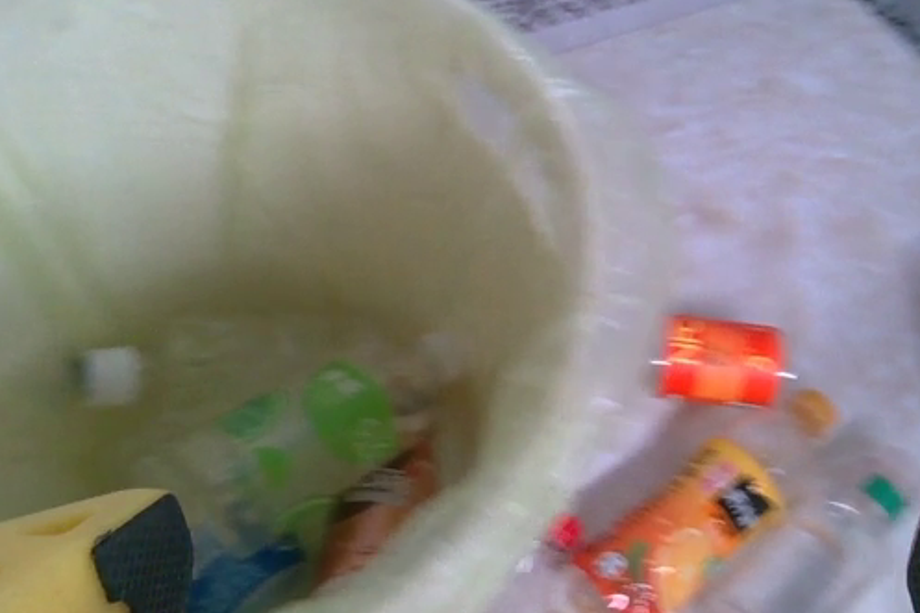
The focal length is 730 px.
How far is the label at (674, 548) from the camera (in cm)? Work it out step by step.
Real size ~ 12.5 cm
Edges: (603, 609), (765, 470)
Size in the image = sqrt((765 - 603)**2 + (609 - 470)**2) = 213 px
Depth = focal length * real size / size in the image = 730 * 12.5 / 213 = 42.8 cm
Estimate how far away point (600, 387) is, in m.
0.19
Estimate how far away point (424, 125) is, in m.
0.32
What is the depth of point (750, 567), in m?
0.46
